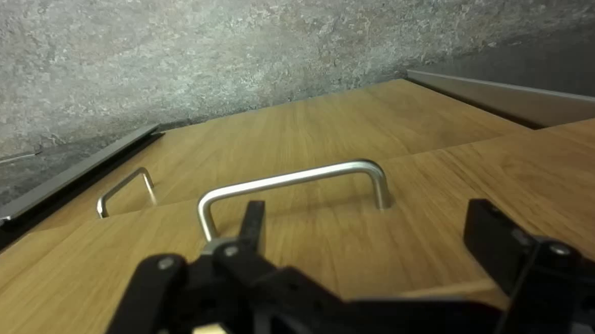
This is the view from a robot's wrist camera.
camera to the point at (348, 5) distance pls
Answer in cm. Depth: 85.3cm.
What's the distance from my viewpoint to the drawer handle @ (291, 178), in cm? Roughly 21.1cm.
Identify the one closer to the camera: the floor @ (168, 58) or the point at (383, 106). The nearer one is the point at (383, 106).
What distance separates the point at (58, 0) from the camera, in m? Its depth is about 0.835m.
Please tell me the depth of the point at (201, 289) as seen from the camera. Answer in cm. Looks like 11.2cm.
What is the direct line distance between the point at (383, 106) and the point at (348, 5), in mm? Just about 374mm.
